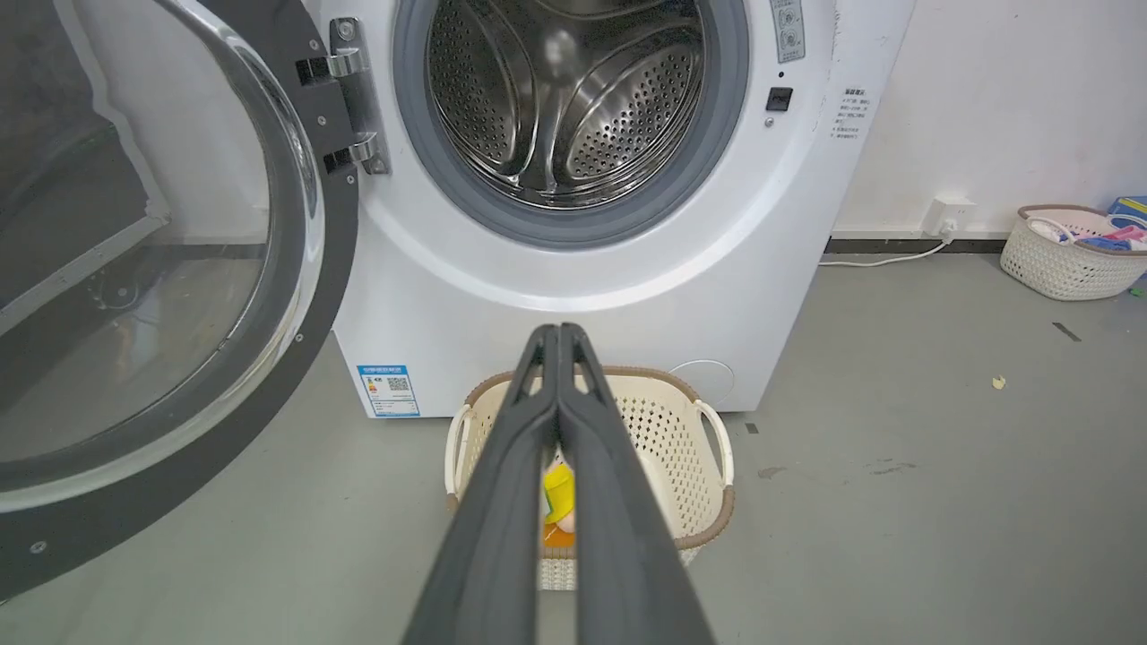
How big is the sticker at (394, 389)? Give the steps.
True span ≈ 7.1 cm
Endpoints: (367, 396), (412, 385)
Span in pixels = √((412 - 367)² + (396 - 385)²) = 46 px
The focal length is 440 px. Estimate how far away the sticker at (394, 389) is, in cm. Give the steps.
Distance = focal length · true span / span in pixels = 440 · 7.1 / 46 = 67.9 cm
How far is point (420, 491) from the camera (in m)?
0.611
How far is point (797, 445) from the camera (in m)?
0.675
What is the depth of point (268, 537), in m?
0.562
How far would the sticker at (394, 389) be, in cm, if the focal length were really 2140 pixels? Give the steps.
Distance = focal length · true span / span in pixels = 2140 · 7.1 / 46 = 330.3 cm
